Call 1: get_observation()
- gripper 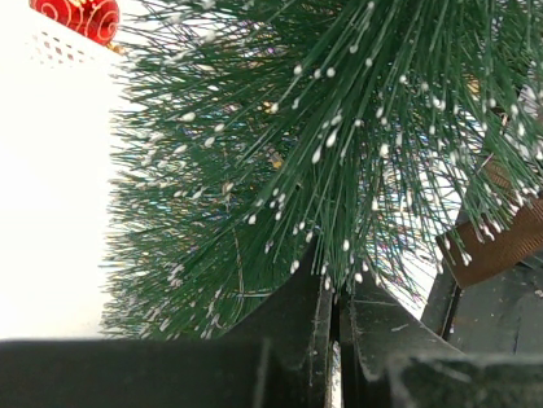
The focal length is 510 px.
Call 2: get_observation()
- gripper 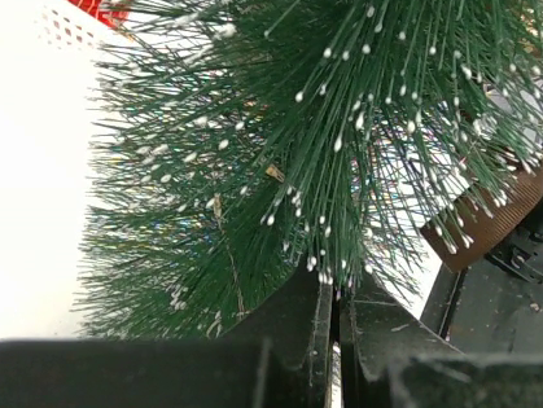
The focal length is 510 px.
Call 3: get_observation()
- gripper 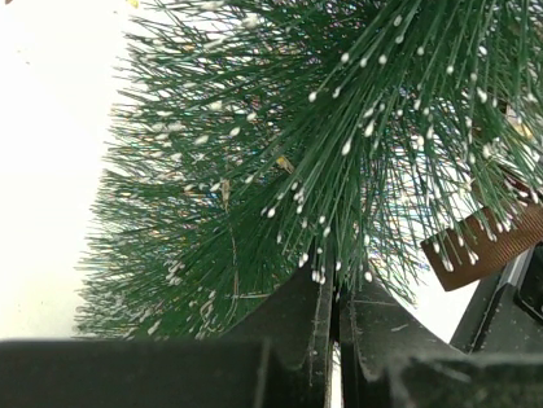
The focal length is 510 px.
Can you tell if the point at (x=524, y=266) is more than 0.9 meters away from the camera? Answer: no
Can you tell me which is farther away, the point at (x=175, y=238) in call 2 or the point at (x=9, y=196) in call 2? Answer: That would be the point at (x=9, y=196) in call 2.
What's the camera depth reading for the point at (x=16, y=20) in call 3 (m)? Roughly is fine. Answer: The camera is 0.47 meters from the point at (x=16, y=20) in call 3.
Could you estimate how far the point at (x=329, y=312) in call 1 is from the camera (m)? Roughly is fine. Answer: Its depth is about 0.09 meters.
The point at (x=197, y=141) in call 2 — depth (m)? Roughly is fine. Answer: 0.13 meters.
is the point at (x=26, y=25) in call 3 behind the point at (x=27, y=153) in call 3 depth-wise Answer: yes
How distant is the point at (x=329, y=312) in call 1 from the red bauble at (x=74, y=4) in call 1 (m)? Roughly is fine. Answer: roughly 0.48 meters
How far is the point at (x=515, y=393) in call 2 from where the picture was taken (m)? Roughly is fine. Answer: Looks like 0.03 meters.
